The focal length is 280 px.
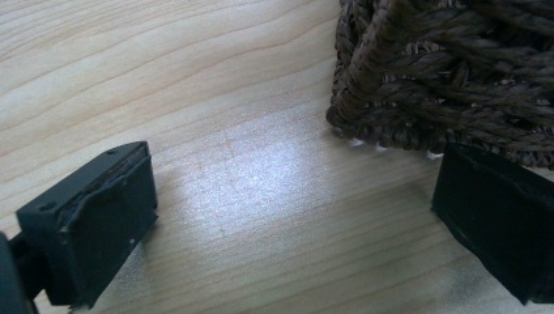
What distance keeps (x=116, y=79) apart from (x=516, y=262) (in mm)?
138

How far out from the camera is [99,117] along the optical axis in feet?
0.35

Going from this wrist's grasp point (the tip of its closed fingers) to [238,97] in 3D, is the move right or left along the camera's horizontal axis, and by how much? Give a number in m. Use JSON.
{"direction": "left", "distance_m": 0.025}

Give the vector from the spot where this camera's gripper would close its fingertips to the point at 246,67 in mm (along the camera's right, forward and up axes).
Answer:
(-22, 4, 39)

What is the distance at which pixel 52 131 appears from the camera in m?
0.10

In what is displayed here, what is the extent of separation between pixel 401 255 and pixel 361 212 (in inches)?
0.71

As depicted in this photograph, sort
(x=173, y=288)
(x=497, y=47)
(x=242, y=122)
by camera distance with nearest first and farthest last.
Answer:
(x=497, y=47)
(x=173, y=288)
(x=242, y=122)

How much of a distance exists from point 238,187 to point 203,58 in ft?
0.19

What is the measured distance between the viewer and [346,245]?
0.301 ft

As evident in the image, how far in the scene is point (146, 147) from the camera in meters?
0.08

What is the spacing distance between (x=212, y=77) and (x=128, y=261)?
0.237ft

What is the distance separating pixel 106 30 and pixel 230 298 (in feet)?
0.39

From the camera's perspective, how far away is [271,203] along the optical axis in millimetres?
96

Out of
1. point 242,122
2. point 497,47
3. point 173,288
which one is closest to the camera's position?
point 497,47

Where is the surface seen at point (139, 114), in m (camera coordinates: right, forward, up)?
(-0.052, 0.108, 0.016)

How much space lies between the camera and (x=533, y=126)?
76 millimetres

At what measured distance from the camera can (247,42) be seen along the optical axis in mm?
121

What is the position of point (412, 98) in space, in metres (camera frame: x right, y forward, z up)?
(0.034, 0.071, 0.015)

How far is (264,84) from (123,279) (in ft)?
0.27

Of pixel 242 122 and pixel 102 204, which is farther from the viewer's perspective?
pixel 242 122

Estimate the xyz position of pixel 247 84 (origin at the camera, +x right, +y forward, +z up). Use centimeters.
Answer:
(-1.2, 11.3, 2.9)

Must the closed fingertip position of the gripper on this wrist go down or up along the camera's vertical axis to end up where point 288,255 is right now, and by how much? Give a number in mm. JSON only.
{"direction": "down", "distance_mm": 29}

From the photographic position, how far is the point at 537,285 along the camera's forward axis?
5.8 cm

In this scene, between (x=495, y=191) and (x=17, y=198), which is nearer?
(x=495, y=191)

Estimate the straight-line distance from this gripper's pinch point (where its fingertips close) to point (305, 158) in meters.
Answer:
0.01

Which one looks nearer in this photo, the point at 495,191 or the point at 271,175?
the point at 495,191

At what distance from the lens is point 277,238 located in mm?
92
